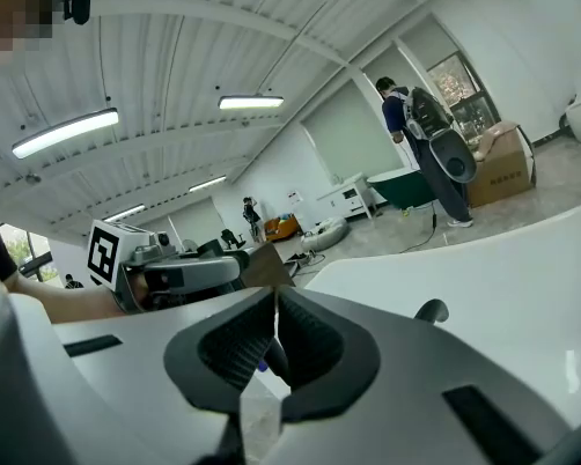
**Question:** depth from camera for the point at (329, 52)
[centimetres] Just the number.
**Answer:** 178.7

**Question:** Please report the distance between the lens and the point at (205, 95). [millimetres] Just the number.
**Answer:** 1831

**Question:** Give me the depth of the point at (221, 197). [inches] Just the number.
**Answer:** 194.4

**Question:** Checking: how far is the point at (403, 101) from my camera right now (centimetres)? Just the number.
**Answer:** 111.7

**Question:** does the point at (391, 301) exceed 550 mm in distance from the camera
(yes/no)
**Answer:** Yes

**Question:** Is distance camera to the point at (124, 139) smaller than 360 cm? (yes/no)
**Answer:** Yes

